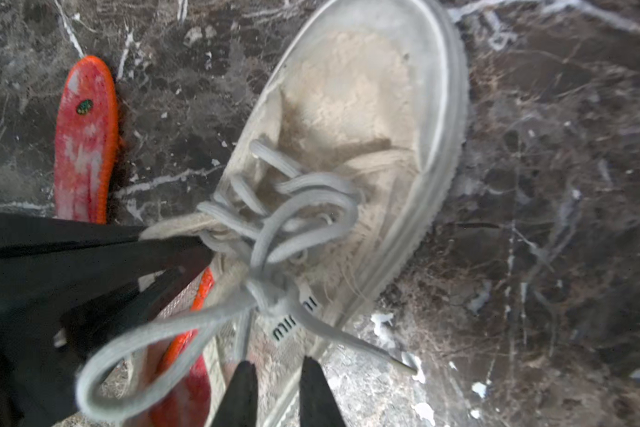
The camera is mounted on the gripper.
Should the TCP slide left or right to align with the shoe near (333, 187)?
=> right
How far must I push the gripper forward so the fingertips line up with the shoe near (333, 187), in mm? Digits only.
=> 45
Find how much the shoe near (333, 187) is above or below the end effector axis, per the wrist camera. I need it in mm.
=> 36 up
